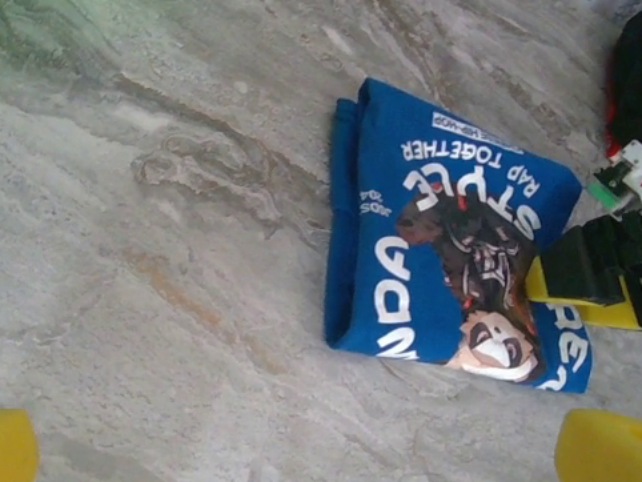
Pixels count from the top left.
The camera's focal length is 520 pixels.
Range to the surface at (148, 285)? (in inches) 11.9 inches
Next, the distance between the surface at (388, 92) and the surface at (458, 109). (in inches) 5.4 inches
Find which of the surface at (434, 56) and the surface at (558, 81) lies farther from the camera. the surface at (558, 81)
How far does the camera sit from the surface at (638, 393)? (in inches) 20.3 inches
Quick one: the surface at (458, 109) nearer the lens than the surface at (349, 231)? nope
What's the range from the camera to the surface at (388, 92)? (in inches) 15.4 inches
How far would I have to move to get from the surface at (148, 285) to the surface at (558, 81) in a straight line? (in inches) 20.8 inches
